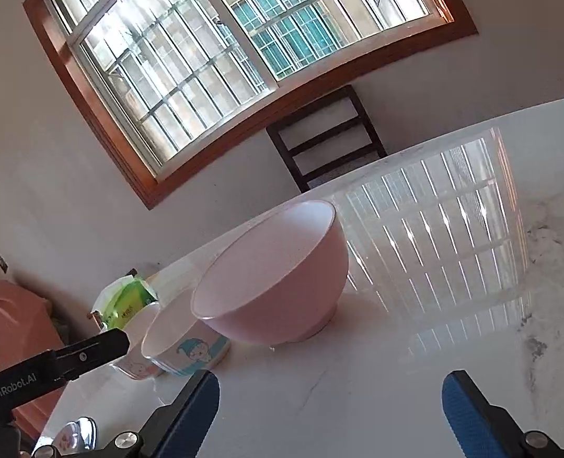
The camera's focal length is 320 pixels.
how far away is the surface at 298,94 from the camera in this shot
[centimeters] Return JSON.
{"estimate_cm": 109.5}

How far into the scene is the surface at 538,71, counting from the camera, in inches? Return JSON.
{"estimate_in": 31.7}

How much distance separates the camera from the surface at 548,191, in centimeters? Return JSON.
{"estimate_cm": 24.1}

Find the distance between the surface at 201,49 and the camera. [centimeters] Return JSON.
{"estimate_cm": 127.3}

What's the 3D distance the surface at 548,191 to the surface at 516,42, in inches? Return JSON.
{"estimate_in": 40.0}

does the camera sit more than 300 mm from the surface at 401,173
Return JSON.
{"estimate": true}

